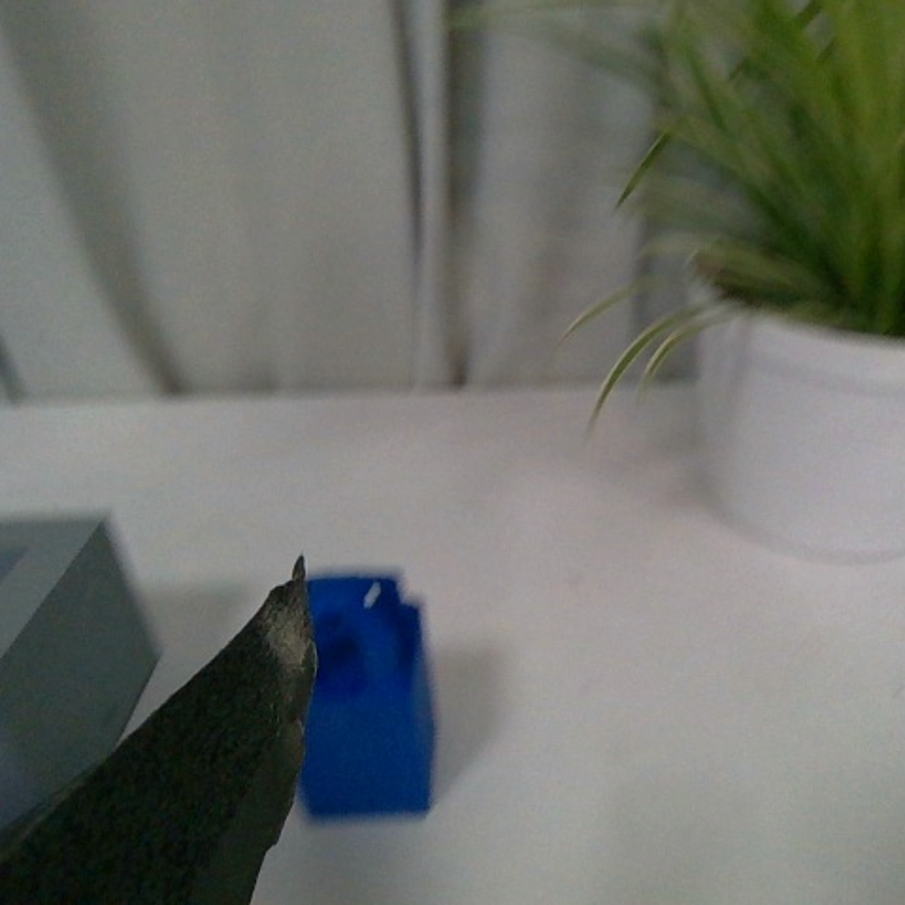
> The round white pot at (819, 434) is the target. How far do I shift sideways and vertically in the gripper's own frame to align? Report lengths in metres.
You'd move 0.120 metres right and 0.098 metres down.
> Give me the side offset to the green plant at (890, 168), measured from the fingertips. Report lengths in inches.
It's 5.3 inches right.
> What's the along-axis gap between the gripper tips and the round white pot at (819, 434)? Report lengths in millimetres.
About 241 millimetres along the axis.
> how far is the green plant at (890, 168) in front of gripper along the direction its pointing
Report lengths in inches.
10.1 inches ahead.
